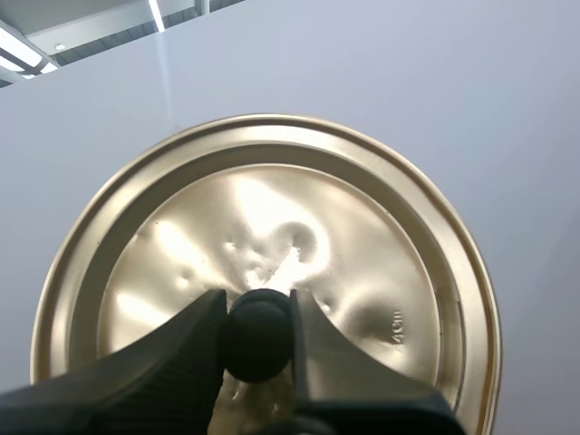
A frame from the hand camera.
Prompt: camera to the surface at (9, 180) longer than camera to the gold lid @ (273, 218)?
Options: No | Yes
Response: Yes

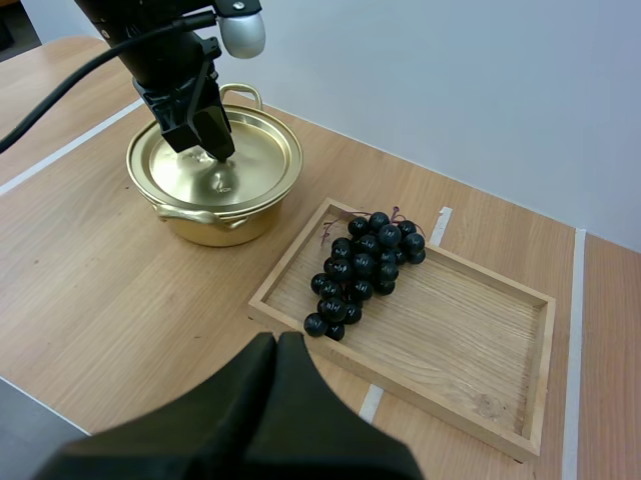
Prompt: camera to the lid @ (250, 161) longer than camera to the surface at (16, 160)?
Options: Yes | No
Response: No

